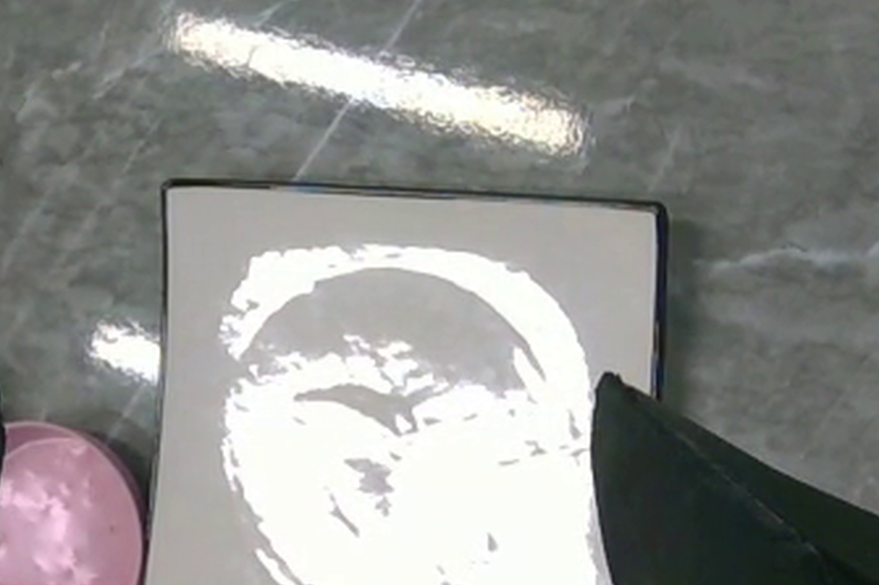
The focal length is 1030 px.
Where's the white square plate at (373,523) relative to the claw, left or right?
Right, that's it.

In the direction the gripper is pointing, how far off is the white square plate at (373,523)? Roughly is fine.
4 inches or so.

